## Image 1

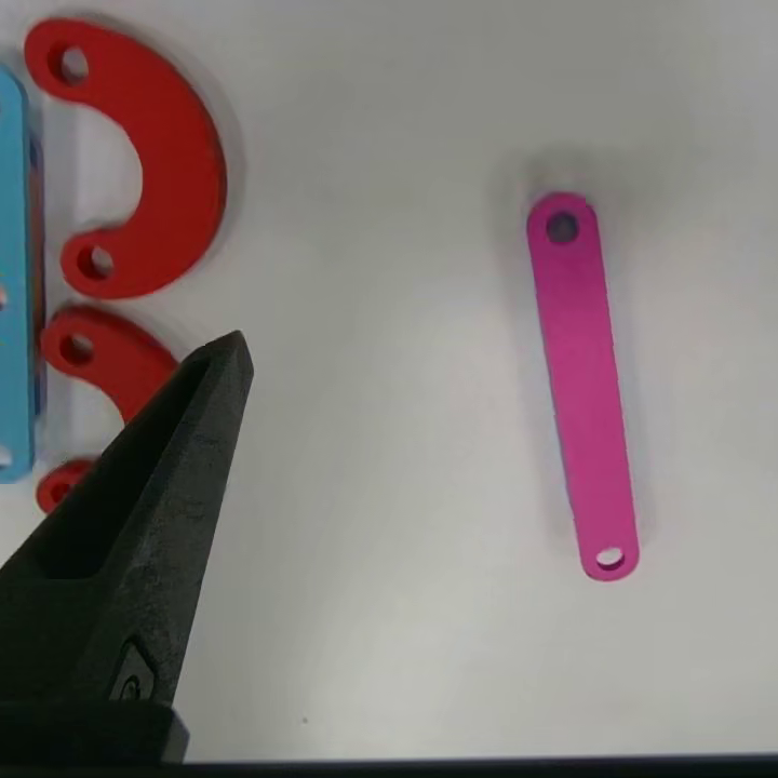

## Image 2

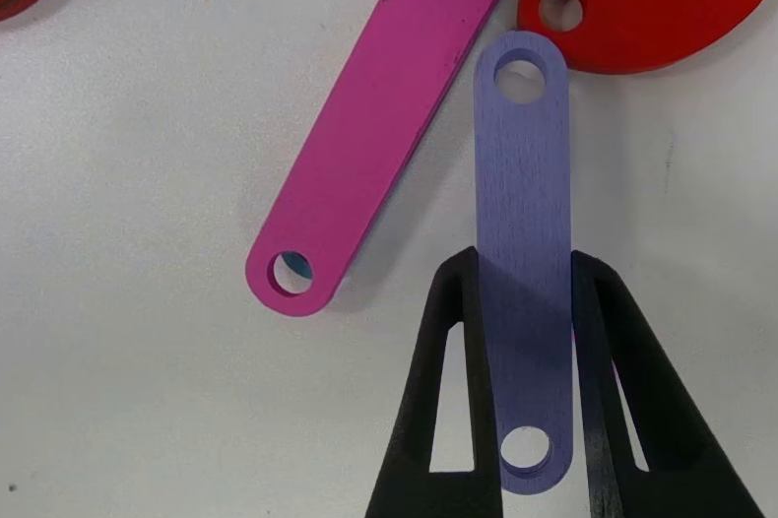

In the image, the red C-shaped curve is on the right.
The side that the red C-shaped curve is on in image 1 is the left.
